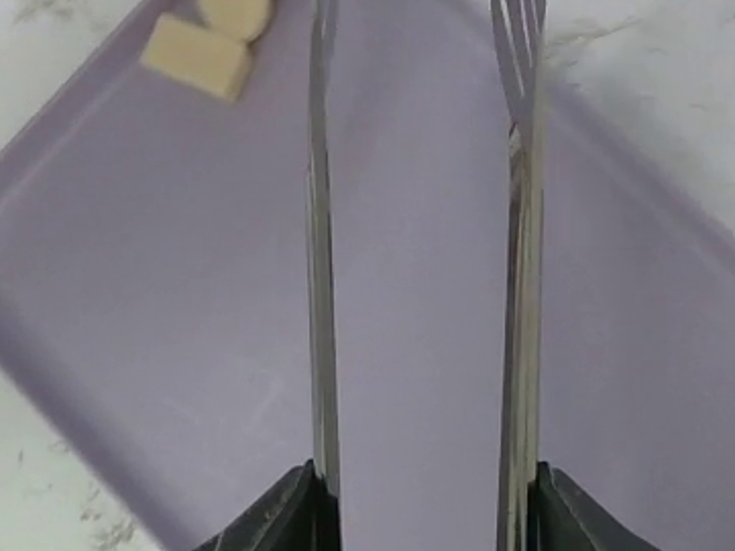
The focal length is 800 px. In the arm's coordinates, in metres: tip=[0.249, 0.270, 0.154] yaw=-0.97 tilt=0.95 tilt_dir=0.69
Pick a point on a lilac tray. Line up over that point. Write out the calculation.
Lilac tray: pixel (121, 259)
Spot straight below the gripper: (477, 465)
Offset right in the image ≈ -0.137 m
Offset up in the image ≈ 0.079 m
Image right, in the arm's axes = (cos(yaw), sin(yaw)) = (cos(-0.97), sin(-0.97)) = (0.565, -0.825)
Image up, in the arm's axes = (-sin(yaw), cos(yaw)) = (0.825, 0.565)
Move = offset right * image right + offset up * image up = -0.137 * (0.565, -0.825) + 0.079 * (0.825, 0.565) = (-0.012, 0.158) m
New position = tip + move = (0.249, 0.270) + (-0.012, 0.158) = (0.237, 0.428) m
Distance to move = sqrt((-0.012)^2 + 0.158^2) = 0.158 m
Lined up to begin with (within 0.02 m)? 0.158 >= 0.02, so no
